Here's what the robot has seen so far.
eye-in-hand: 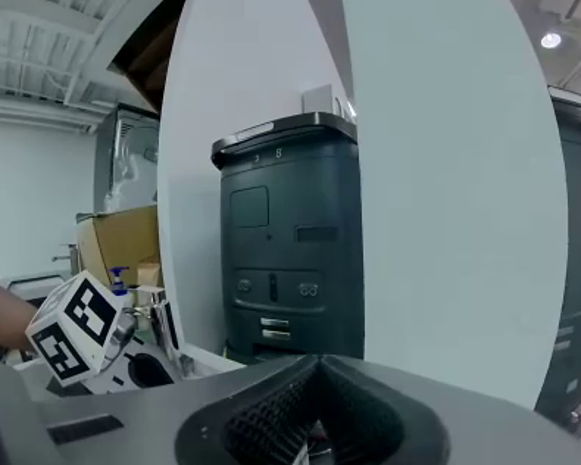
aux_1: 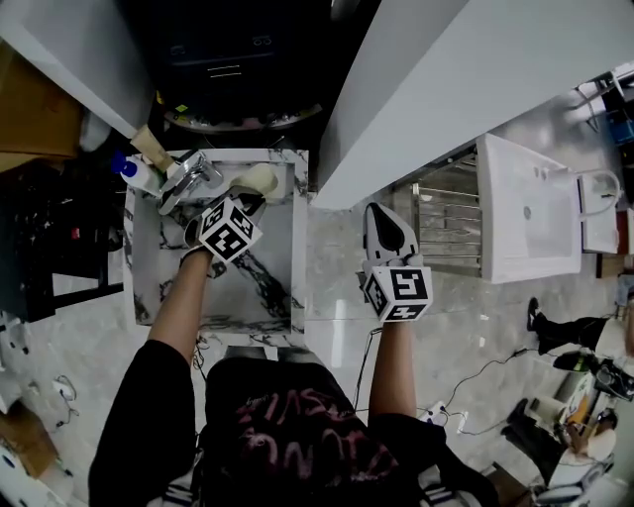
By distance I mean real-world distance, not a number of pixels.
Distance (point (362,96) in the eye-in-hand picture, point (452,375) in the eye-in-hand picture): 31.8 cm.
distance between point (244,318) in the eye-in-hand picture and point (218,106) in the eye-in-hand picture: 98.2 cm.
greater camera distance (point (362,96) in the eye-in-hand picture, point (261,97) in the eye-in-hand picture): Point (261,97) in the eye-in-hand picture.
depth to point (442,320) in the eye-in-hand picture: 17.9 cm.
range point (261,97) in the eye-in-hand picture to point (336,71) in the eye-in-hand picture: 213.6 cm.
